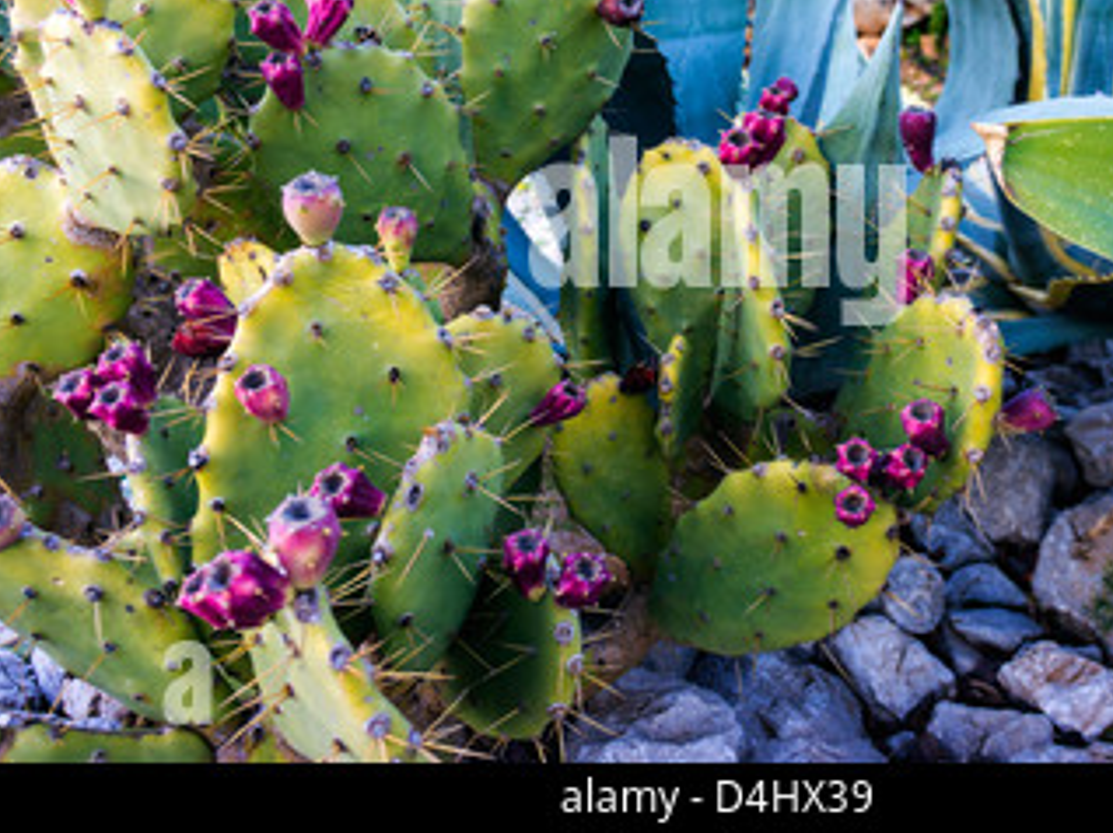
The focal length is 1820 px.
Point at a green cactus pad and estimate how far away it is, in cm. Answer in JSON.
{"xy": [330, 386], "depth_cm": 119.1}
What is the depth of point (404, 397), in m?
1.210
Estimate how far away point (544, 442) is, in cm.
137.3
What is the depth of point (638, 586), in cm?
143.4
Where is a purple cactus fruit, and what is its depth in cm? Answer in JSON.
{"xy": [236, 589], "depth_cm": 98.8}
